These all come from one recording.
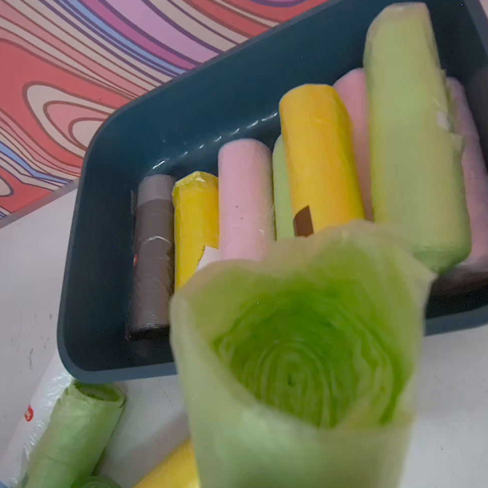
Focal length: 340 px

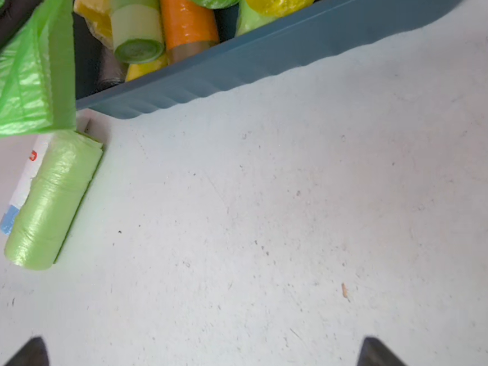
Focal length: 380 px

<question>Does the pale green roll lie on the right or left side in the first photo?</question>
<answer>Right</answer>
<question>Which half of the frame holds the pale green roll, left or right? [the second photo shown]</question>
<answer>Left</answer>
